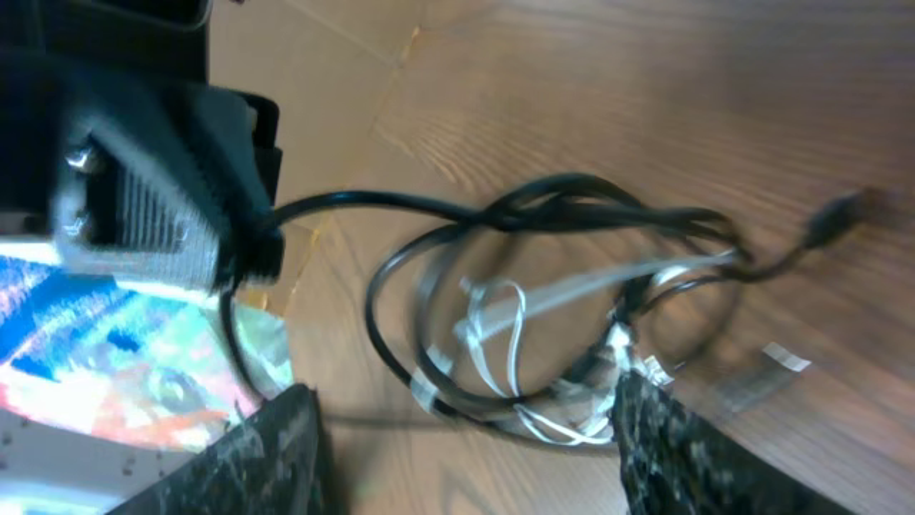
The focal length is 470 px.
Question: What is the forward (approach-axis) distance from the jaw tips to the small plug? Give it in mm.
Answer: 144

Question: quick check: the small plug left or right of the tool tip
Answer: right

